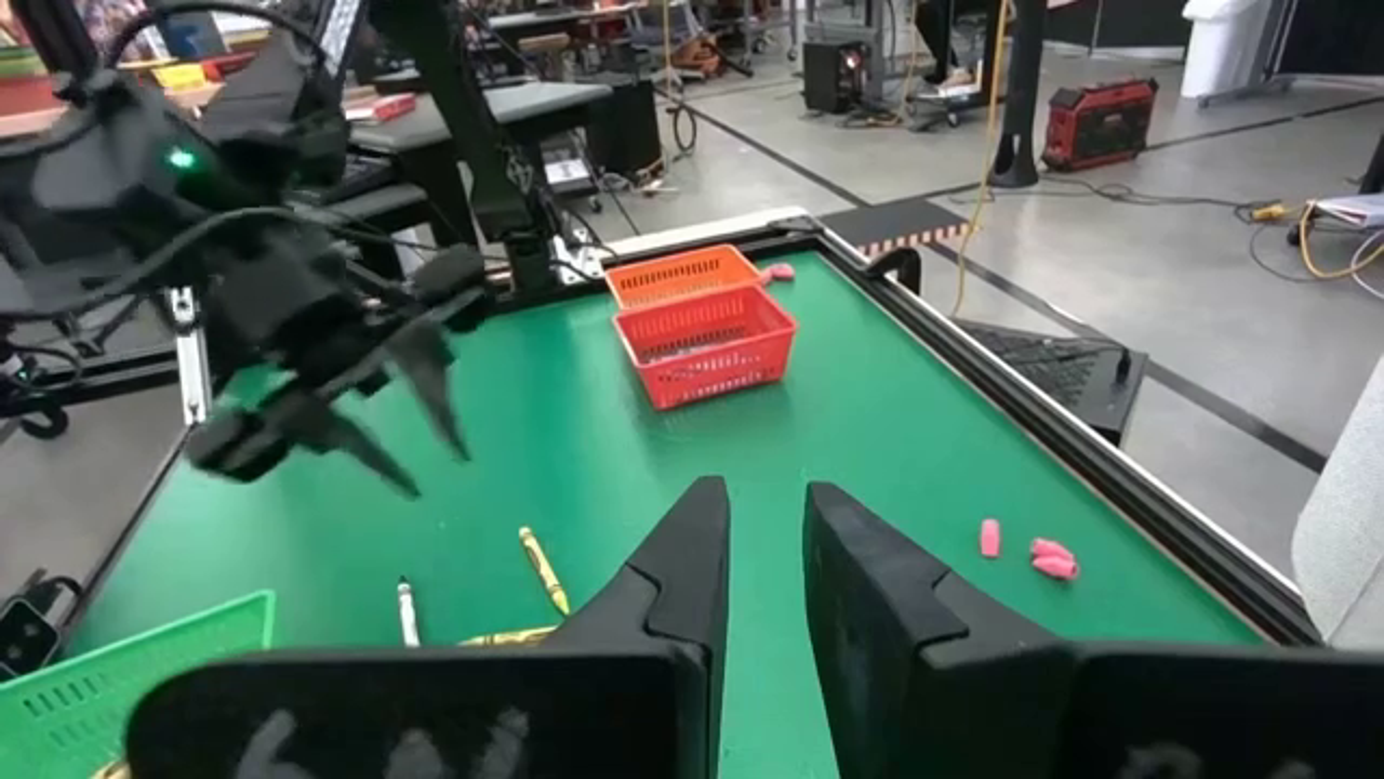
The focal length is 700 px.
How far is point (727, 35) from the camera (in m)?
5.300
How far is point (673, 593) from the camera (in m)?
0.069
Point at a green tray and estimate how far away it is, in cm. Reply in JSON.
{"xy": [65, 704], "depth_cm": 40.0}
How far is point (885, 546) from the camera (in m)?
0.081
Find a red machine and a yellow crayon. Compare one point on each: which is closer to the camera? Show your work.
Red machine: at (1097, 117), depth: about 335.1 cm
Yellow crayon: at (526, 533), depth: about 51.4 cm
Comparison: 51.4 < 335.1
Closer to the camera: yellow crayon
